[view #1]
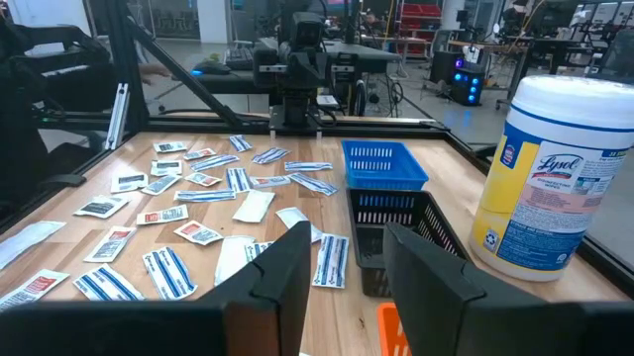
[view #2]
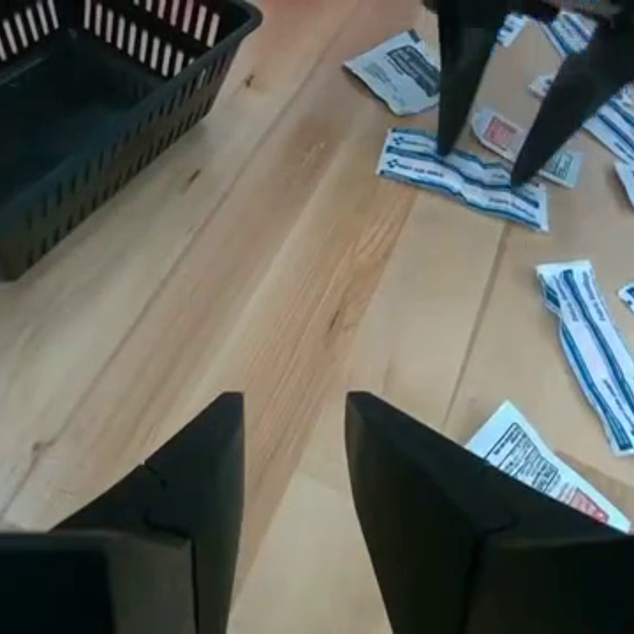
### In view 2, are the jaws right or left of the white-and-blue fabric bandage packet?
left

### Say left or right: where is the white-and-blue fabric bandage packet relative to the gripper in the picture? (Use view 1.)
left

